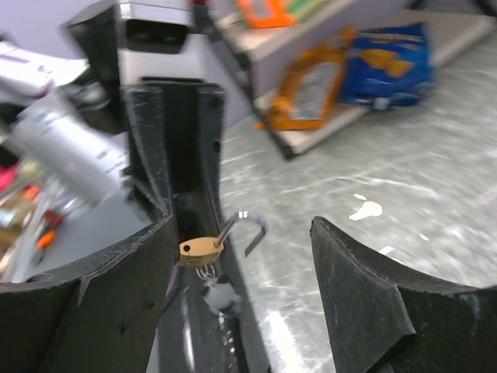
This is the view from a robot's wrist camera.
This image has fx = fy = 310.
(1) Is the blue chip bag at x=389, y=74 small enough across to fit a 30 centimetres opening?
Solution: yes
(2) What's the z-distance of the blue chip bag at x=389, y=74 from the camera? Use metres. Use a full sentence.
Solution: The blue chip bag at x=389, y=74 has a depth from the camera of 0.553 metres.
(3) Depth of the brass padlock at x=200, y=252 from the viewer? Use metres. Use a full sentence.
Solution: Along the camera's viewing axis, the brass padlock at x=200, y=252 is 0.209 metres out.
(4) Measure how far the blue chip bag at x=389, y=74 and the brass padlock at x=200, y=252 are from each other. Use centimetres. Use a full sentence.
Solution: The segment joining the blue chip bag at x=389, y=74 and the brass padlock at x=200, y=252 has a length of 51.0 centimetres.
